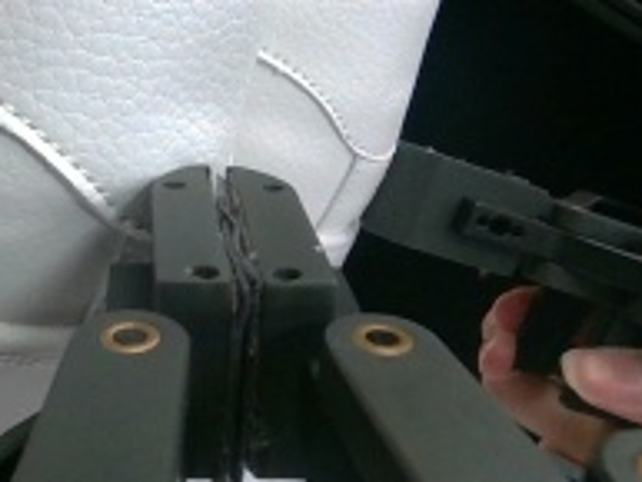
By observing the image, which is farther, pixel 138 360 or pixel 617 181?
pixel 617 181

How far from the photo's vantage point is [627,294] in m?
0.195

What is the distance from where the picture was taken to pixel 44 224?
0.110 meters

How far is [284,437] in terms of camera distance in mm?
88

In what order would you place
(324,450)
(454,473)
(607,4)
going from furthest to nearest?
(607,4), (324,450), (454,473)

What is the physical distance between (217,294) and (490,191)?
12.3cm

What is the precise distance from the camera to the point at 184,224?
9.5cm

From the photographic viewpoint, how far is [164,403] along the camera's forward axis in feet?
0.211

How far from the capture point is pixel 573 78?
117.7 centimetres

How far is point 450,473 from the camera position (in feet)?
0.193

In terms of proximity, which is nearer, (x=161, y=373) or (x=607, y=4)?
(x=161, y=373)

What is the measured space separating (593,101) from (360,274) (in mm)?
434

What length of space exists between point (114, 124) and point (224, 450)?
0.049 m

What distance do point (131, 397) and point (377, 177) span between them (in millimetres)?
121

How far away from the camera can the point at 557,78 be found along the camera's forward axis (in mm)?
1187

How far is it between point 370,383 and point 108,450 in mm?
25

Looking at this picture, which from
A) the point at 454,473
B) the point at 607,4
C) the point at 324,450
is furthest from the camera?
the point at 607,4

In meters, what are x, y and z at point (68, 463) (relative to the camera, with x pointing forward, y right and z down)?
(0.056, -0.021, 0.018)

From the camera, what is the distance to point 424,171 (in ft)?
0.602

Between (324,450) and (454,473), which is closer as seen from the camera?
(454,473)

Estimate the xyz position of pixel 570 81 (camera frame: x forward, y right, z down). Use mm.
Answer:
(1178, 362, -240)

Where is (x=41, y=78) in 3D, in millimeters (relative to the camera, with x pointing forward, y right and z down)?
(98, -40, -24)

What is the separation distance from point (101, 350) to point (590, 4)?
120.2cm
